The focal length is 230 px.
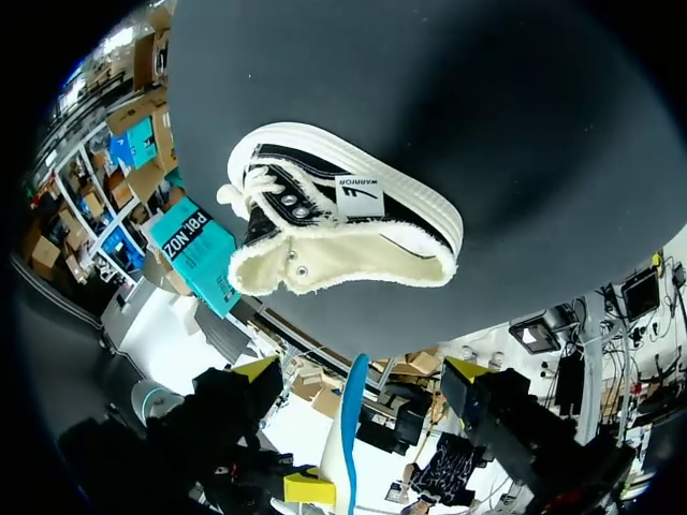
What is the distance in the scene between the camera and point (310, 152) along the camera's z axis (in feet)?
0.555

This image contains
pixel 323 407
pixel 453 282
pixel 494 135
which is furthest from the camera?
pixel 323 407

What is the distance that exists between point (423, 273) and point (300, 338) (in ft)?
4.291

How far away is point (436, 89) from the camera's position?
111 mm

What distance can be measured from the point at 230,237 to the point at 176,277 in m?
1.340

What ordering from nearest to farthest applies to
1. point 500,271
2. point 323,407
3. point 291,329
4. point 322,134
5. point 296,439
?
point 322,134
point 500,271
point 291,329
point 323,407
point 296,439

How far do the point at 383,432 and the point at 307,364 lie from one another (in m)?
1.987

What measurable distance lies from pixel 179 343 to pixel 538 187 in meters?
3.787

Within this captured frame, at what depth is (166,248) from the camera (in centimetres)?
38.3

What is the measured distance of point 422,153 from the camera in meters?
0.157

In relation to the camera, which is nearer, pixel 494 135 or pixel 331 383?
pixel 494 135

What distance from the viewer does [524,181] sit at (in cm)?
12.5

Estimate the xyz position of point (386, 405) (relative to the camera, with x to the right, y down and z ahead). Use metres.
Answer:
(0.334, 1.520, 2.281)

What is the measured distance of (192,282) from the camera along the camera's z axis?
15.38 inches

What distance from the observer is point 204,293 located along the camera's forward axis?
0.461m

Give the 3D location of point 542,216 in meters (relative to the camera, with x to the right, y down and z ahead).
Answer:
(0.149, -0.046, 0.133)

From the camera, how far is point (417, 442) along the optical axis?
189.6cm

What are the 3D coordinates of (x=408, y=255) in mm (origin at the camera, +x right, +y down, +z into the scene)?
(49, -17, 215)

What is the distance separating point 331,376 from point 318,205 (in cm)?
145.4

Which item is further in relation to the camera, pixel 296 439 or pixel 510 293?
pixel 296 439

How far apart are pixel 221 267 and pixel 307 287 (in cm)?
40.6

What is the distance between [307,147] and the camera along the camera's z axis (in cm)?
16.9

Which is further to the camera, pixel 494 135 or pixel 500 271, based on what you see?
pixel 500 271
